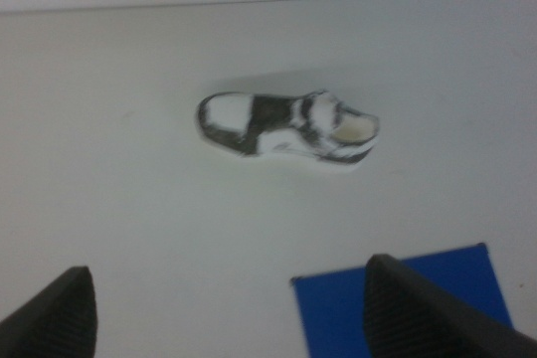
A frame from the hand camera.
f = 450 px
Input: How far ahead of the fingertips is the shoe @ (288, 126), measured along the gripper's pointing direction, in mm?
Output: 275
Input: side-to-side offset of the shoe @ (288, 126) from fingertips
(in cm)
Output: 5.7 to the right
